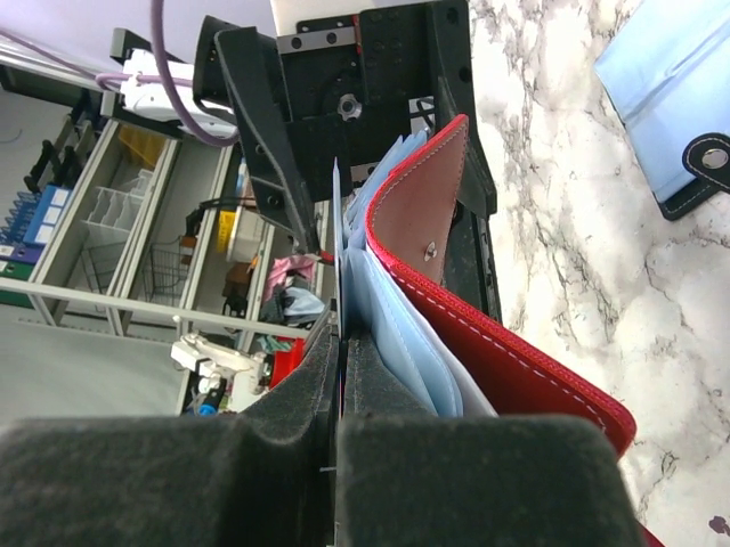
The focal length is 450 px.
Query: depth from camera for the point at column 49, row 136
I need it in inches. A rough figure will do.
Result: 99 inches
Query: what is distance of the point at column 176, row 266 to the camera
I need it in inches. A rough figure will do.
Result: 94 inches
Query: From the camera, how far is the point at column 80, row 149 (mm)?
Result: 2452 millimeters
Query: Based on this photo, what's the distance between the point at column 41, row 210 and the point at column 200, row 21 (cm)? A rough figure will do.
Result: 195 centimeters
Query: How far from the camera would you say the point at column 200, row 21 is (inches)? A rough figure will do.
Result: 28 inches
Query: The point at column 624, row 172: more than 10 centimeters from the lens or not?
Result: yes
